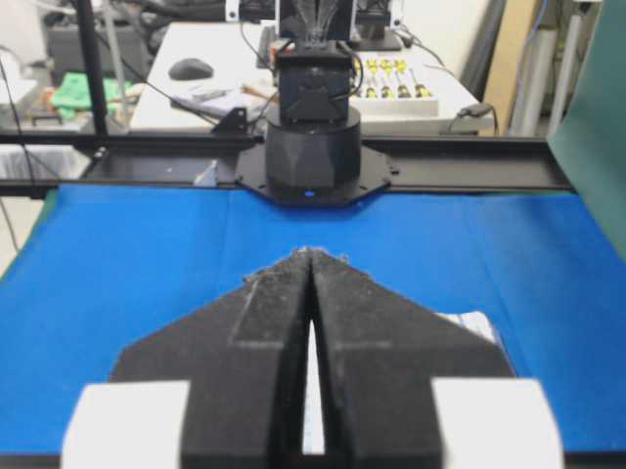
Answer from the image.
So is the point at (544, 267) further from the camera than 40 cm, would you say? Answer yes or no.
Yes.
